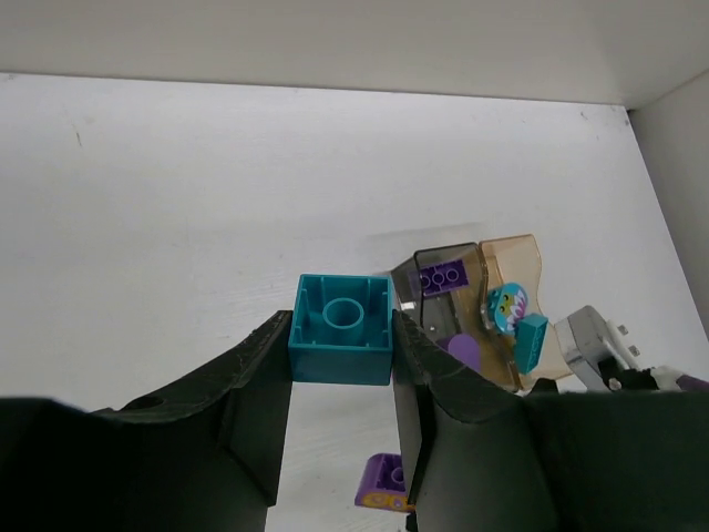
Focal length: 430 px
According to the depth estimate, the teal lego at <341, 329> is 13.4 centimeters from the camera.
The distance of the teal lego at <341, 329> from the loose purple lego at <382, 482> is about 21.4 centimeters.
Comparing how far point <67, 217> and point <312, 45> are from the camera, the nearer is point <67, 217>.
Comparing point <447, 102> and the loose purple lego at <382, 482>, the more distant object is point <447, 102>.
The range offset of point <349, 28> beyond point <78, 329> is 7.0 centimeters.
